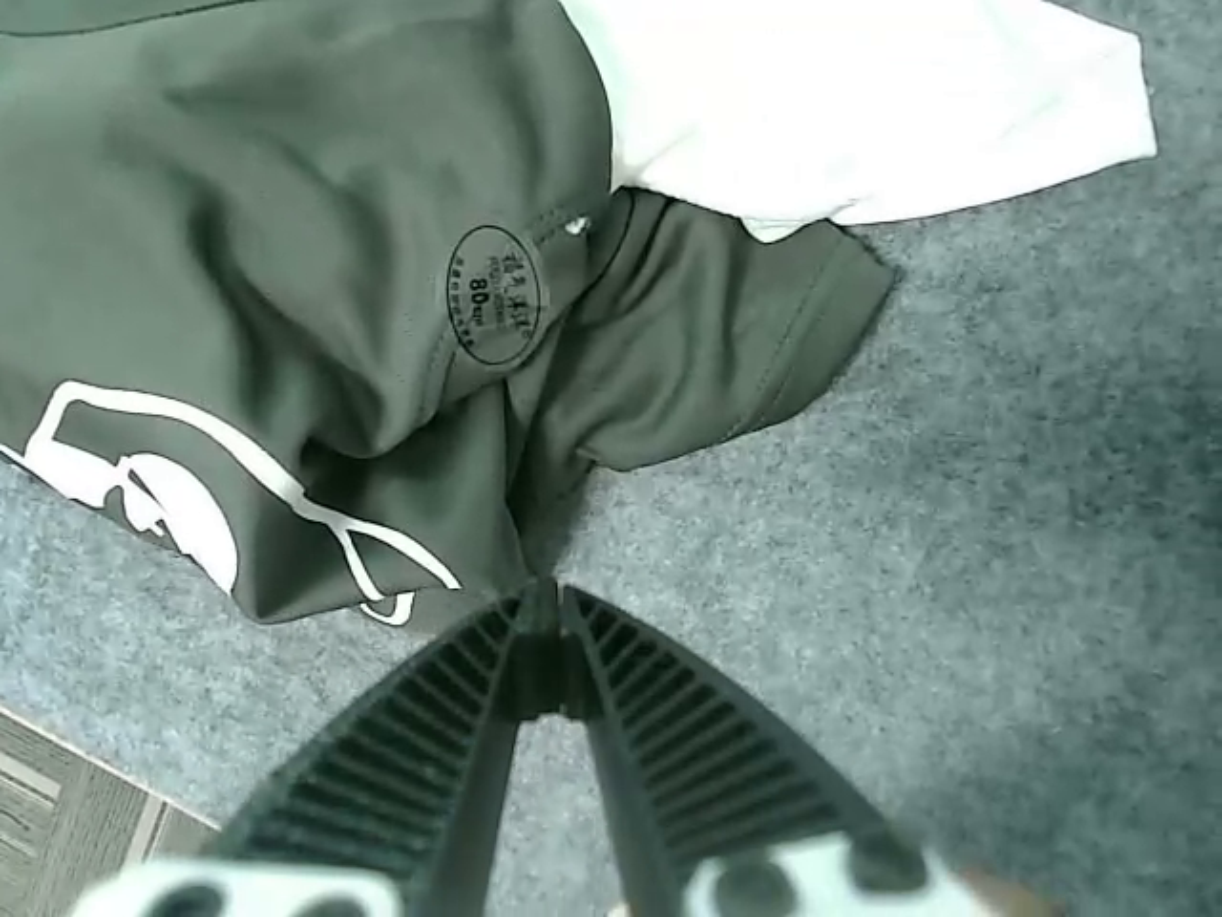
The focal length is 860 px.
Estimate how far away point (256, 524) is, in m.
0.190
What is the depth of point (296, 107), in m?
0.188
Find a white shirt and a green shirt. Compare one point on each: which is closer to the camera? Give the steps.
White shirt: pixel (841, 94), depth ≈ 21.3 cm
Green shirt: pixel (285, 287), depth ≈ 19.3 cm
Comparison: 19.3 < 21.3
Closer: green shirt
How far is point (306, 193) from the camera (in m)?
0.189
